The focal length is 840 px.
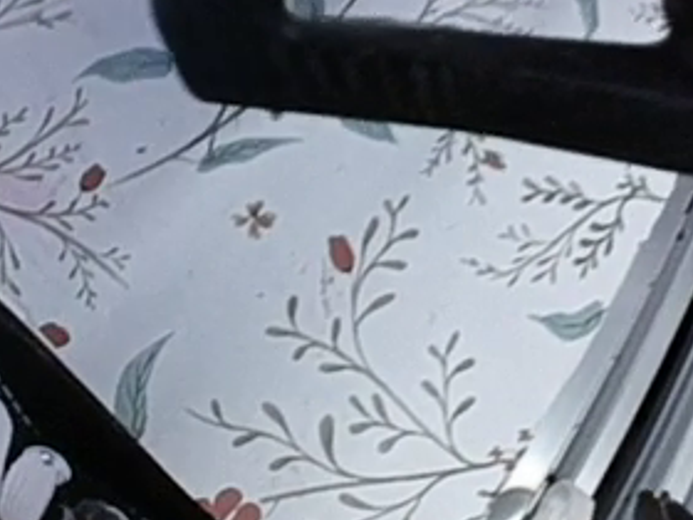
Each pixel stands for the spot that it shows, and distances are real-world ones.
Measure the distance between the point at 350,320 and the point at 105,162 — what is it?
0.255 ft

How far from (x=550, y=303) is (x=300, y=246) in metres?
0.079

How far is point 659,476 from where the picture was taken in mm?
248

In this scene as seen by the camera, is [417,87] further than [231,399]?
No

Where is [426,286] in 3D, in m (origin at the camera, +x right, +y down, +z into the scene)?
(0.023, 0.007, 0.239)

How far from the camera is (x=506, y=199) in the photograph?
0.839ft

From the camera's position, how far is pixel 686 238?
10.93 inches

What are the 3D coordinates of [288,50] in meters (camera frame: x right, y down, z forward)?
(-0.006, -0.023, 0.090)

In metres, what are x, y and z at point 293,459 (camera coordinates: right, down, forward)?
(-0.014, 0.051, 0.213)

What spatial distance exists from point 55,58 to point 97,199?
42 mm

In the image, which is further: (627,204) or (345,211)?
(627,204)

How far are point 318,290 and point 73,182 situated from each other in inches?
2.79

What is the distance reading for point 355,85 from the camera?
9.1 cm

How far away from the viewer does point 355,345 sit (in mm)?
227

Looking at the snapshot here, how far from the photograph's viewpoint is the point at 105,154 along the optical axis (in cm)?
21.6

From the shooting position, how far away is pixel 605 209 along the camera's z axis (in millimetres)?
268

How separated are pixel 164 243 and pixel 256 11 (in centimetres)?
13.6

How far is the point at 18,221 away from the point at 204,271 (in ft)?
0.163

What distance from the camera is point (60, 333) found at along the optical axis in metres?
0.201

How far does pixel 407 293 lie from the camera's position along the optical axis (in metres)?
0.236

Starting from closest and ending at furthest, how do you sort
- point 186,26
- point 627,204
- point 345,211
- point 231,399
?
point 186,26
point 231,399
point 345,211
point 627,204

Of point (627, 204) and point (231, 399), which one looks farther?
point (627, 204)

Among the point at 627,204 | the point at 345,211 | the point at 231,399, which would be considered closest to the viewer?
the point at 231,399
